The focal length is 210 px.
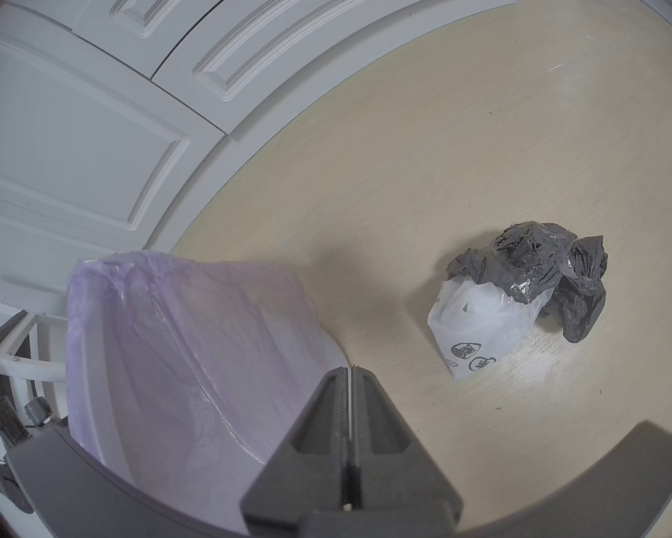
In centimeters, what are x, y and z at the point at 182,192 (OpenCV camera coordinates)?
(-36.8, -17.7, 42.9)

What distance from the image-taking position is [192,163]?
37.3cm

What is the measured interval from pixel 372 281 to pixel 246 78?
0.399 m

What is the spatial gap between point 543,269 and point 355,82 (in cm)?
44.8

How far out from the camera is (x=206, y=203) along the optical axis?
1.606ft

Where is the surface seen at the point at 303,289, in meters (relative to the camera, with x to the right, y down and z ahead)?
(-0.047, 0.029, 0.303)

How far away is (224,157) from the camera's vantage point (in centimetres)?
40.7

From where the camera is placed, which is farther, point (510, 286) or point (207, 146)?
point (207, 146)

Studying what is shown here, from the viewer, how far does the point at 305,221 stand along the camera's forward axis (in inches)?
12.82

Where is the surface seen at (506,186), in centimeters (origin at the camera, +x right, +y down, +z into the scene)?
(19.6, -9.4, 19.3)

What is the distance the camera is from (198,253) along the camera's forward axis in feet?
1.543

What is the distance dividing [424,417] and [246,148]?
0.560 m

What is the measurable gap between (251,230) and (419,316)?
32.4cm

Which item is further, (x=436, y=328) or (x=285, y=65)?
(x=285, y=65)

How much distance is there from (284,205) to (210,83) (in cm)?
25.8

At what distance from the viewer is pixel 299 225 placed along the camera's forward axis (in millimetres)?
329

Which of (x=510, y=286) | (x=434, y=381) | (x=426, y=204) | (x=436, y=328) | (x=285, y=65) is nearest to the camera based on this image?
(x=510, y=286)

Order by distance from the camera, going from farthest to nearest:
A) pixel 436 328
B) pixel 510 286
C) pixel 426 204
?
pixel 426 204 → pixel 436 328 → pixel 510 286

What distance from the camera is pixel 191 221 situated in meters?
0.516

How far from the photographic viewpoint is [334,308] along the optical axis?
0.908ft

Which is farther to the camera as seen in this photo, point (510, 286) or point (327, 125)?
point (327, 125)

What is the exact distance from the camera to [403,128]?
0.885 ft

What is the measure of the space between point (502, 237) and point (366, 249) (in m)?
0.157
